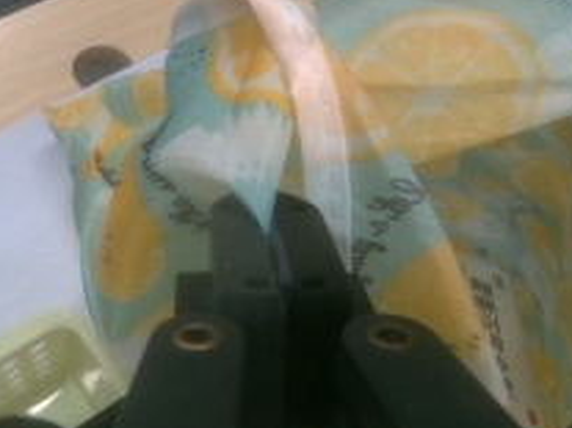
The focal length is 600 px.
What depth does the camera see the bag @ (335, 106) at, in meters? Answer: 0.112 meters
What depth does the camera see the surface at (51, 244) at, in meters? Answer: 0.366 meters
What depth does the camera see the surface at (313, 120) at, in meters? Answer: 0.112 meters
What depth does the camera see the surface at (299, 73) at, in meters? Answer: 0.114 meters
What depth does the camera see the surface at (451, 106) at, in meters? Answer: 0.164 meters
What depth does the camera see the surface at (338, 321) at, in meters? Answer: 0.083 meters
